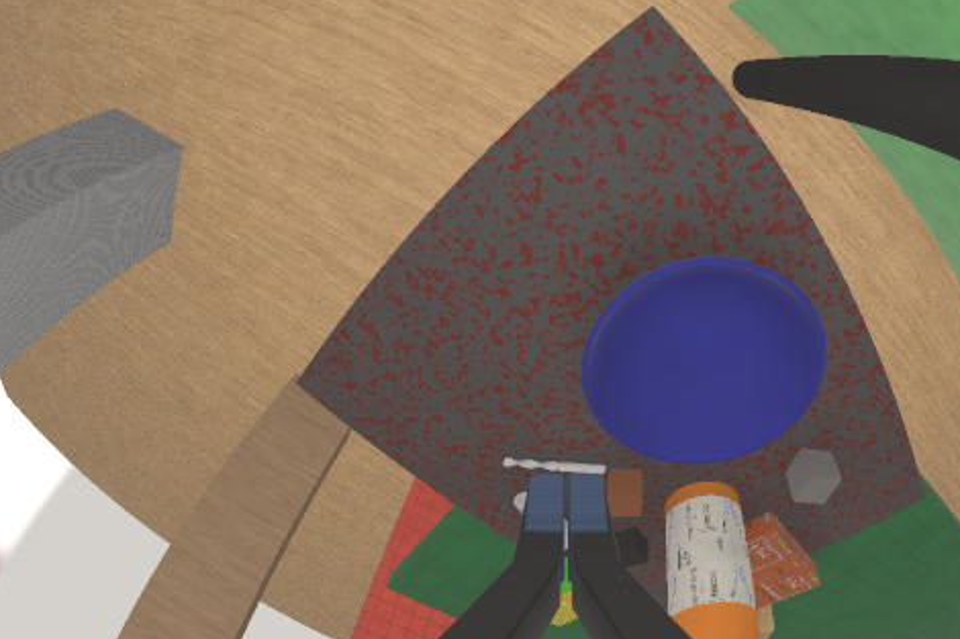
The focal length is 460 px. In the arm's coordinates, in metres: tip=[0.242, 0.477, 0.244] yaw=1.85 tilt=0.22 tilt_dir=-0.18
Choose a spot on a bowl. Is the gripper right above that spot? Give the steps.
Bowl: pixel (703, 360)
Going straight down, the gripper lands at: (595, 257)
Gap right in the image ≈ 0.072 m
Gap up in the image ≈ -0.064 m
Image right, in the arm's axes = (cos(yaw), sin(yaw)) = (cos(1.85), sin(1.85)) = (-0.276, 0.961)
Image up, in the arm's axes = (-sin(yaw), cos(yaw)) = (-0.961, -0.276)
Move = gap right · image right + gap up · image up = 0.072 · (-0.276, 0.961) + (-0.064) · (-0.961, -0.276) = (0.042, 0.087) m
Target = tip + move = (0.242, 0.477) + (0.042, 0.087) = (0.284, 0.564) m
Length of the move = √(0.042² + 0.087²) = 0.097 m
Lined up (within 0.02 m)? 0.097 ≥ 0.02, so no
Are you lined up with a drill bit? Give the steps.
Drill bit: pixel (558, 466)
Going straight down, the gripper lands at: (595, 257)
Gap right in the image ≈ -0.024 m
Gap up in the image ≈ -0.173 m
Image right, in the arm's axes = (cos(yaw), sin(yaw)) = (cos(1.85), sin(1.85)) = (-0.276, 0.961)
Image up, in the arm's axes = (-sin(yaw), cos(yaw)) = (-0.961, -0.276)
Move = gap right · image right + gap up · image up = -0.024 · (-0.276, 0.961) + (-0.173) · (-0.961, -0.276) = (0.173, 0.025) m
Target = tip + move = (0.242, 0.477) + (0.173, 0.025) = (0.415, 0.502) m
Length of the move = √(0.173² + 0.025²) = 0.175 m
Lined up (within 0.02 m)? 0.175 ≥ 0.02, so no
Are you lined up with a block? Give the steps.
Block: pixel (632, 548)
Going straight down, the gripper lands at: (595, 257)
Gap right in the image ≈ 0.045 m
Gap up in the image ≈ -0.257 m
Image right, in the arm's axes = (cos(yaw), sin(yaw)) = (cos(1.85), sin(1.85)) = (-0.276, 0.961)
Image up, in the arm's axes = (-sin(yaw), cos(yaw)) = (-0.961, -0.276)
Move = gap right · image right + gap up · image up = 0.045 · (-0.276, 0.961) + (-0.257) · (-0.961, -0.276) = (0.235, 0.114) m
Target = tip + move = (0.242, 0.477) + (0.235, 0.114) = (0.477, 0.591) m
Length of the move = √(0.235² + 0.114²) = 0.261 m
Lined up (within 0.02 m)? 0.261 ≥ 0.02, so no
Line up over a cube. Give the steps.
Cube: pixel (626, 493)
Going straight down, the gripper lands at: (595, 257)
Gap right in the image ≈ 0.032 m
Gap up in the image ≈ -0.177 m
Image right, in the arm's axes = (cos(yaw), sin(yaw)) = (cos(1.85), sin(1.85)) = (-0.276, 0.961)
Image up, in the arm's axes = (-sin(yaw), cos(yaw)) = (-0.961, -0.276)
Move = gap right · image right + gap up · image up = 0.032 · (-0.276, 0.961) + (-0.177) · (-0.961, -0.276) = (0.161, 0.080) m
Target = tip + move = (0.242, 0.477) + (0.161, 0.080) = (0.403, 0.557) m
Length of the move = √(0.161² + 0.080²) = 0.180 m
Already lined up (within 0.02 m)? 0.180 ≥ 0.02, so no
